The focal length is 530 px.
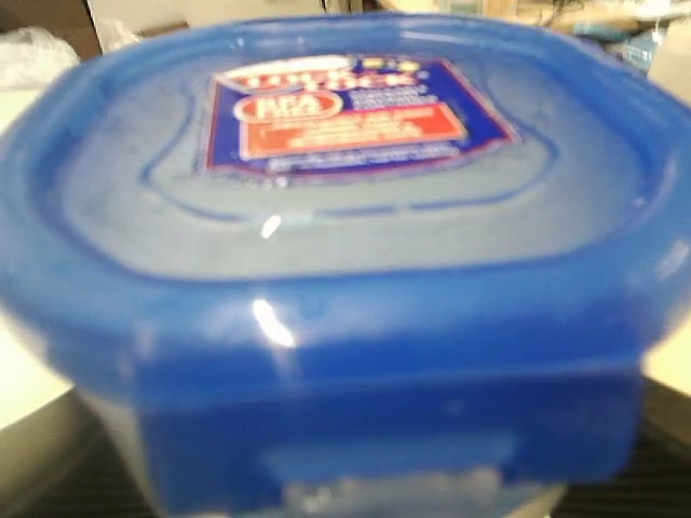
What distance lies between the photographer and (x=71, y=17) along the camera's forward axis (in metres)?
2.341

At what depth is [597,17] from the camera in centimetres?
101.1

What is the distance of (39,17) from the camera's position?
2.322m

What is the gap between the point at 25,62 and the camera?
1336 mm

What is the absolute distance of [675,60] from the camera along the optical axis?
2.206ft
